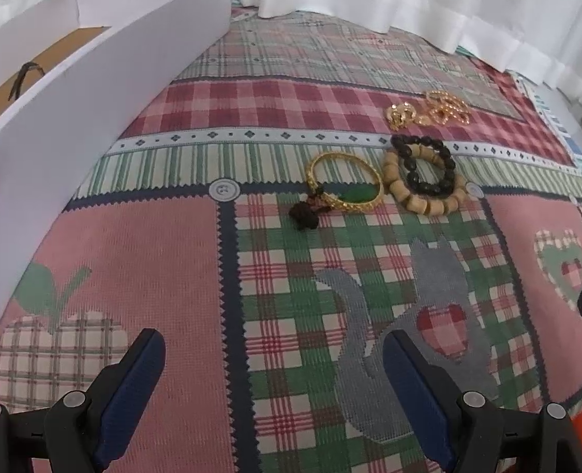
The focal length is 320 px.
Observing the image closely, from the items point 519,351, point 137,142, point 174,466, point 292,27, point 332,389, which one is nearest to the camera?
point 174,466

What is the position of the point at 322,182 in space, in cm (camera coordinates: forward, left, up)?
(25.4, -2.6, 4.3)

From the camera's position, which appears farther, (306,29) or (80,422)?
(306,29)

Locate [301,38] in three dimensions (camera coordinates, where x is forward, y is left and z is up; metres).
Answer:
(0.407, -0.019, 0.293)

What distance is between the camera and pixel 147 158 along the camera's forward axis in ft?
0.79

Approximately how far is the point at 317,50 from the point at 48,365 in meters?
0.46

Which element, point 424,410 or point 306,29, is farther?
point 306,29

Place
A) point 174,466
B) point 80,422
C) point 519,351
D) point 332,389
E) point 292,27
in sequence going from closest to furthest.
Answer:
point 80,422 → point 174,466 → point 332,389 → point 519,351 → point 292,27

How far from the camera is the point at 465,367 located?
0.613 feet

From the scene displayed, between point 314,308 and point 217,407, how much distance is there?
0.277ft

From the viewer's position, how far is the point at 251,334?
0.18m

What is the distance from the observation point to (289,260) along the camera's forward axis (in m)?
0.21

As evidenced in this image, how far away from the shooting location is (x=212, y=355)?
0.557ft

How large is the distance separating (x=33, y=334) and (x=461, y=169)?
1.321 feet

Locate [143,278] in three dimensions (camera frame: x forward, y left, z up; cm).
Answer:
(18.8, 9.4, -2.6)

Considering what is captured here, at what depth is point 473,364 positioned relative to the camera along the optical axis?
18.9cm

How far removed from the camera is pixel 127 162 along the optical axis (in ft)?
0.77

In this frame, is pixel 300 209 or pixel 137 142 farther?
pixel 137 142

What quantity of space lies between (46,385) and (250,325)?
0.455ft

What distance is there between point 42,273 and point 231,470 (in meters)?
0.18

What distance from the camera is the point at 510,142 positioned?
362 millimetres

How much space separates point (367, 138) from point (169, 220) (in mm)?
198

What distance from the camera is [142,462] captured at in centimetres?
12.7
